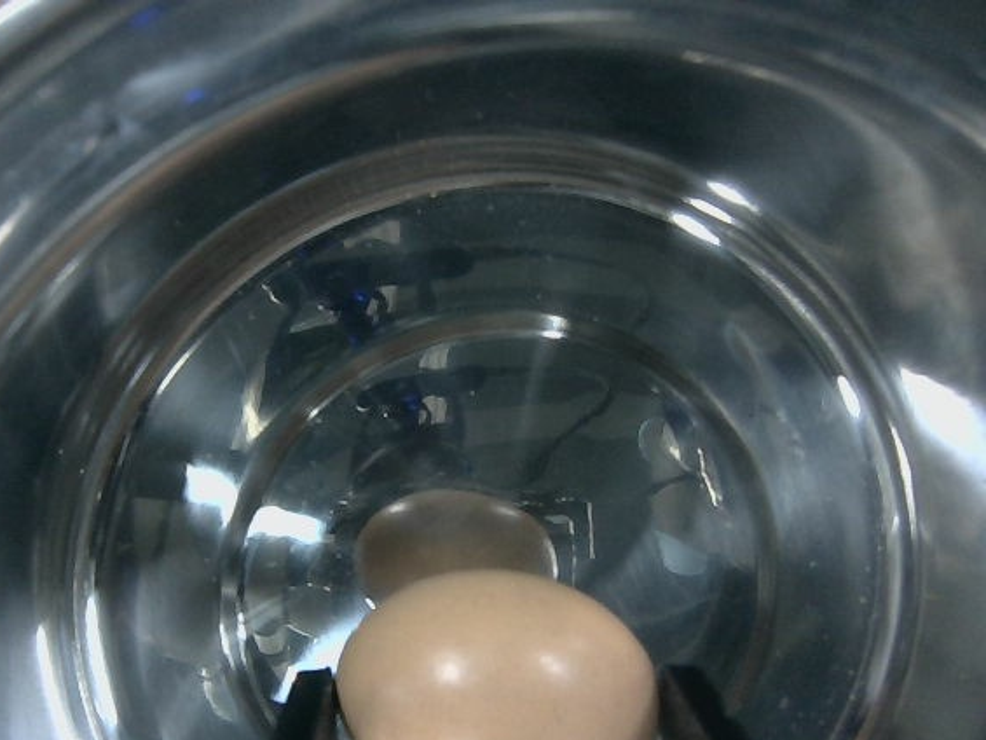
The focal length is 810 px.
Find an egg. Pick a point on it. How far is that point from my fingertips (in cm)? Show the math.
Where the fingertips would meet: at (495, 712), depth ~ 16.0 cm
Egg: at (499, 693), depth ~ 14.1 cm
Ahead = object depth - fingertip depth = 14.1 - 16.0 = -1.9 cm
Right of the fingertips ~ -0.1 cm
Down from the fingertips ~ -1.0 cm
Total distance = sqrt(ahead**2 + right**2 + down**2) = sqrt((-1.9)**2 + (-0.1)**2 + (-1.0)**2) = 2.1 cm
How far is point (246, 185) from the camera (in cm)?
16.8
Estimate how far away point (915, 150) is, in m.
0.156
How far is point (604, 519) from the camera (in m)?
0.198
